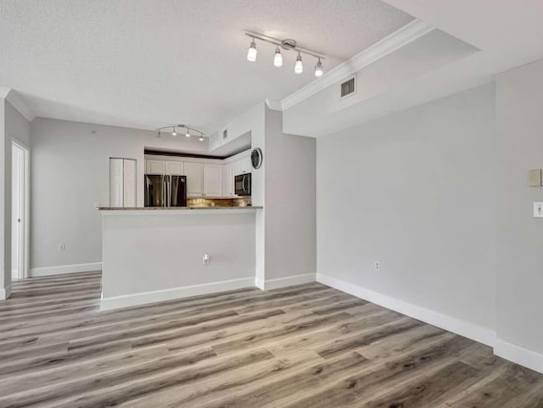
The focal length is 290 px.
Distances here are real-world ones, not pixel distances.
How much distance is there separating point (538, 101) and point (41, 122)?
665 centimetres

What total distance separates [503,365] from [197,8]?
355cm

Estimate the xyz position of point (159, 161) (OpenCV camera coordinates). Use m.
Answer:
(-2.43, -0.93, 6.29)

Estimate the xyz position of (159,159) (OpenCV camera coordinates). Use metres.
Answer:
(-2.43, -0.98, 6.30)

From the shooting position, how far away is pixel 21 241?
4.78 m

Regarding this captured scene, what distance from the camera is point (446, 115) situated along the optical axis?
9.40ft

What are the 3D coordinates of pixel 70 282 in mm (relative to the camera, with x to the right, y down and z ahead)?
(-3205, 1246, 4604)

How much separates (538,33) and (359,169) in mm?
2196

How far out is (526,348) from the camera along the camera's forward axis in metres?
2.20

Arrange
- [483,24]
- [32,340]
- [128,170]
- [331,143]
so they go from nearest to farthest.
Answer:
[483,24] < [32,340] < [331,143] < [128,170]

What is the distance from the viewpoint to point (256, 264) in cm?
442

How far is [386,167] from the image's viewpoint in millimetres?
3476

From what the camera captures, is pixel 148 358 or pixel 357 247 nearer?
pixel 148 358

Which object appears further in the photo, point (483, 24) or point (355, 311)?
point (355, 311)

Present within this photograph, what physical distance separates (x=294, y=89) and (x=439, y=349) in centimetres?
320

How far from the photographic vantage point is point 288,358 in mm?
2338

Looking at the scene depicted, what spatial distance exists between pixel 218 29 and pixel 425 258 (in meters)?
2.97

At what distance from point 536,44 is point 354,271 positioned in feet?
9.52

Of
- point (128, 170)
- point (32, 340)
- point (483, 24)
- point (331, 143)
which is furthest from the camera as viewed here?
point (128, 170)

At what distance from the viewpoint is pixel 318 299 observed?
3758mm

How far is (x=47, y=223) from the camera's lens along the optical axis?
5051mm

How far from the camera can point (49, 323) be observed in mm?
3051

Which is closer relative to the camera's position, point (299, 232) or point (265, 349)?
point (265, 349)
